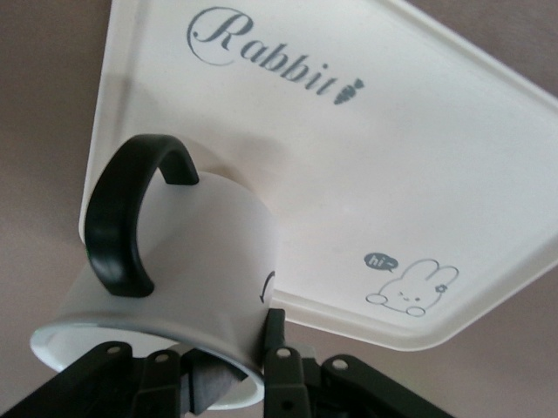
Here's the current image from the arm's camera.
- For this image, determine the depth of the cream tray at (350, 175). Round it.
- The camera is 0.20 metres from the cream tray at (350, 175).
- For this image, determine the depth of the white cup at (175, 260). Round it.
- The camera is 0.12 metres from the white cup at (175, 260).
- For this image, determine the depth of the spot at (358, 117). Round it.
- The camera is 0.18 metres from the spot at (358, 117).
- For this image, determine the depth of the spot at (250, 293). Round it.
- The camera is 0.13 metres from the spot at (250, 293).
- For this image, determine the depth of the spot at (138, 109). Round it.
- The camera is 0.18 metres from the spot at (138, 109).
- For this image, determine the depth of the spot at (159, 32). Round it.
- The camera is 0.15 metres from the spot at (159, 32).
